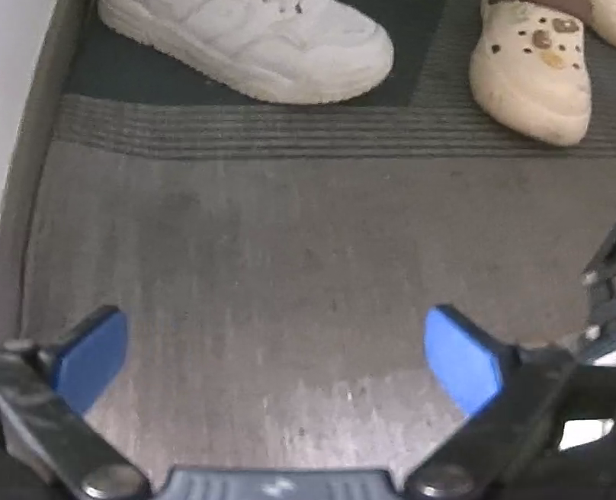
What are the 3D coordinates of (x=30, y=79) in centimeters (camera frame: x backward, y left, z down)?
(-34.3, 19.2, -11.4)

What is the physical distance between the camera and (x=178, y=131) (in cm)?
41.4

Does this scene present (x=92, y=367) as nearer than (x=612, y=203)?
Yes

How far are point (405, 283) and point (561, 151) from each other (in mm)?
215

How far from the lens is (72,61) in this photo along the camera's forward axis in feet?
1.401

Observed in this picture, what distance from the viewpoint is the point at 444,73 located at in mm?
496

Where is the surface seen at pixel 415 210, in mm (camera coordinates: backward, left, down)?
(-403, -78, -28)

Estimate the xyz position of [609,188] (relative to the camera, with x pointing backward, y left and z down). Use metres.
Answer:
(-0.443, -0.266, -0.048)

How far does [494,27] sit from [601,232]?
208mm

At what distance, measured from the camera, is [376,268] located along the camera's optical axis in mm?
373

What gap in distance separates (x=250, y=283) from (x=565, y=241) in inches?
9.53

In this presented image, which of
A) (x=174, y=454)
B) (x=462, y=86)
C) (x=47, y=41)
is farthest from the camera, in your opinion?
(x=462, y=86)

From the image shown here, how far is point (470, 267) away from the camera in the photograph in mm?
382

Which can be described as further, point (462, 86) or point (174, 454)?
point (462, 86)

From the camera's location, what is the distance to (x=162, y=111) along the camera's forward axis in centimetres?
42.1

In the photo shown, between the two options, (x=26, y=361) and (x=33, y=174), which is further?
(x=33, y=174)

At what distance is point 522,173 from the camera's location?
0.438m

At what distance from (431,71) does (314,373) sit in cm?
30.9

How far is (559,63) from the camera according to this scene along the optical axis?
0.420 m

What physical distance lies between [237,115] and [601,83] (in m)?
0.391

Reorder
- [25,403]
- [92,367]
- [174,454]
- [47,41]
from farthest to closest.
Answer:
[47,41] > [174,454] > [92,367] > [25,403]

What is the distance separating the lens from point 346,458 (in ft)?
0.990

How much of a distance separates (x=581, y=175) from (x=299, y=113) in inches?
9.83
